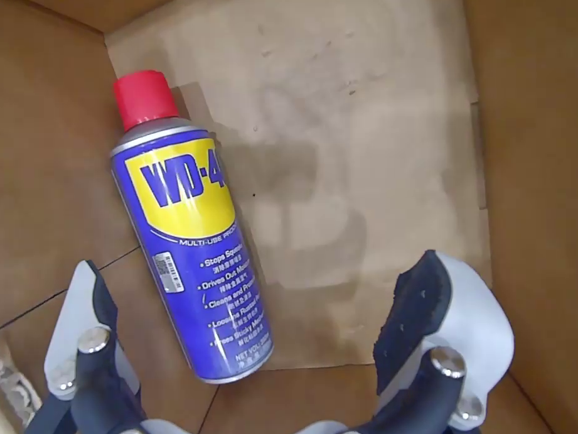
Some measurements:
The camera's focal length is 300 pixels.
What's the physical length of the can? Round it. Write numbers in words. twenty centimetres
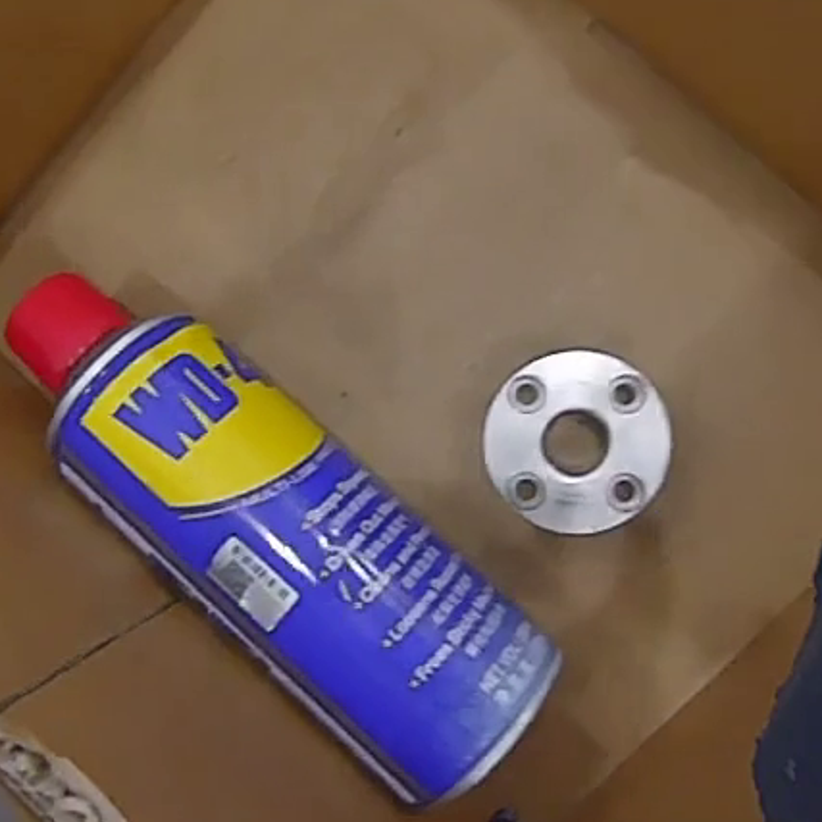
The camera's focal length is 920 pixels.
What's the physical length of the spray can? Round it. Write numbers in words. twenty centimetres
